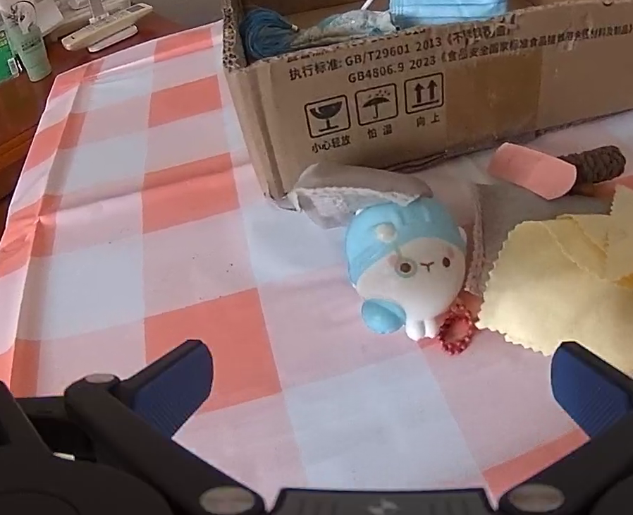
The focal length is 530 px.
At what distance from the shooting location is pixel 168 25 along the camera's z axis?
26.15 inches

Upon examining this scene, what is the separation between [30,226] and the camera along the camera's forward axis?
11.34 inches

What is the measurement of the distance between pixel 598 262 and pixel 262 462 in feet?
0.467

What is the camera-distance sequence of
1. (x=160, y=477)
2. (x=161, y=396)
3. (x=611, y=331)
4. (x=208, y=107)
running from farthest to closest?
(x=208, y=107) → (x=611, y=331) → (x=161, y=396) → (x=160, y=477)

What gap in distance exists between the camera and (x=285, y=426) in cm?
18.8

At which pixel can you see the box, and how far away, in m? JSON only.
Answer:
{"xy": [529, 87], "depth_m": 0.250}

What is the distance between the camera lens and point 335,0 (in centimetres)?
43.4

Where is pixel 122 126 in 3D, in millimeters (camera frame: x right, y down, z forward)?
(-143, -92, 357)

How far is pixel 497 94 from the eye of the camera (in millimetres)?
251

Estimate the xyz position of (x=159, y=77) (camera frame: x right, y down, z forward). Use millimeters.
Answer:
(-134, -146, 407)

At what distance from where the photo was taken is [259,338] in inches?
8.57

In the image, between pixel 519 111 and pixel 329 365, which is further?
pixel 519 111

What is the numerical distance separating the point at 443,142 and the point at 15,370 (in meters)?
0.244

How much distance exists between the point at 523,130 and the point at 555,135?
25 millimetres

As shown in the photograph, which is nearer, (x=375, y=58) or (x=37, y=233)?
(x=375, y=58)

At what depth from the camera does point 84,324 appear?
23.5cm

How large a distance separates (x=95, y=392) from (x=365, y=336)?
133 millimetres

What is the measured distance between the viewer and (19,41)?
564 millimetres

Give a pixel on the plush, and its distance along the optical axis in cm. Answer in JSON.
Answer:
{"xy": [409, 267], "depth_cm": 18.3}
